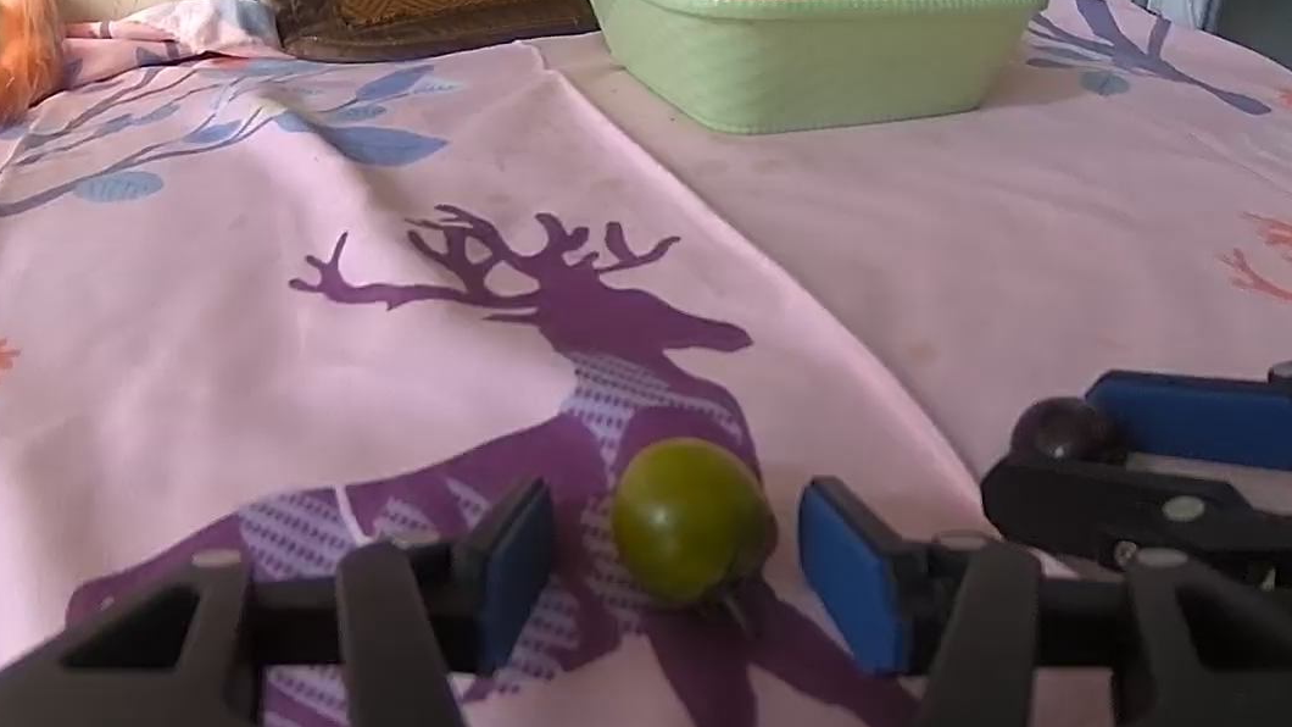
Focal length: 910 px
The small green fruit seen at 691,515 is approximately 2.6 cm in width.
